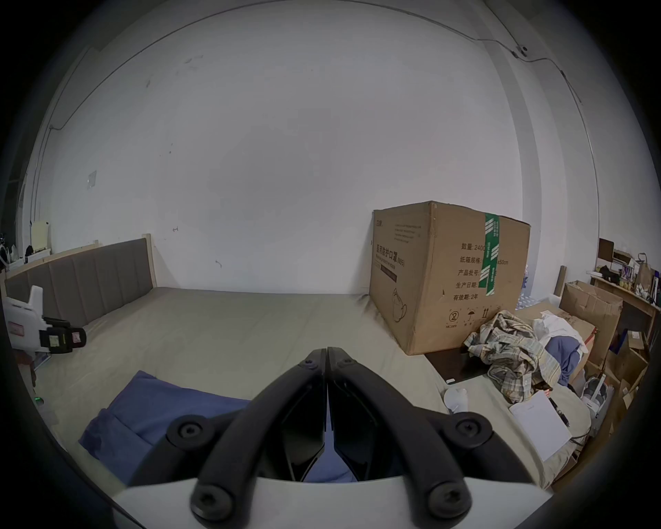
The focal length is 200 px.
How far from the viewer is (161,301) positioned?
833 mm

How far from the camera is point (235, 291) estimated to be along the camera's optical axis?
3.704ft

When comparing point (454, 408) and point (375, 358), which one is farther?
point (375, 358)

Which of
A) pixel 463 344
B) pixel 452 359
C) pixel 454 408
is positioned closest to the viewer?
pixel 454 408

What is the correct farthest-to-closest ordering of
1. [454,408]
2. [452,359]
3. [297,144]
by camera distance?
[297,144]
[452,359]
[454,408]

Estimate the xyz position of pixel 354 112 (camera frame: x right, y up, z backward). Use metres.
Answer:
(0.141, 0.909, -0.928)

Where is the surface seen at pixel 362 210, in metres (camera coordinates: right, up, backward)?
(0.180, 0.309, -1.066)

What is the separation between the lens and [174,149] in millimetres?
893

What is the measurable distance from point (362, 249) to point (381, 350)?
629 mm

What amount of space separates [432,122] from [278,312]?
1481 mm

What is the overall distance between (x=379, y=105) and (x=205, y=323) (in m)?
1.505

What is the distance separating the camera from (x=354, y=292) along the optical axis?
117.1 cm

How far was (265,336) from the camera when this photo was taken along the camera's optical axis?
0.666 metres

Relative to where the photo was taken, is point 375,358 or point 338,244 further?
point 338,244

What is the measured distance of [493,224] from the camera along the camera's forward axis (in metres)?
0.499

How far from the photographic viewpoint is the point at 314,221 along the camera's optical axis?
3.497 ft

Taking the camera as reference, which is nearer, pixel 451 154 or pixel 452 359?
pixel 452 359

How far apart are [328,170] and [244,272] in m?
0.769

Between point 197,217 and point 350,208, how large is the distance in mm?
940

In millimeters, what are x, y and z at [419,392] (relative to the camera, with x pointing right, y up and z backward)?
(238, -339, -416)

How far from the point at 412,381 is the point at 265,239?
38.64 inches

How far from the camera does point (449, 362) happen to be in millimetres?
520

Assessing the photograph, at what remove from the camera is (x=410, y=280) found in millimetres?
626
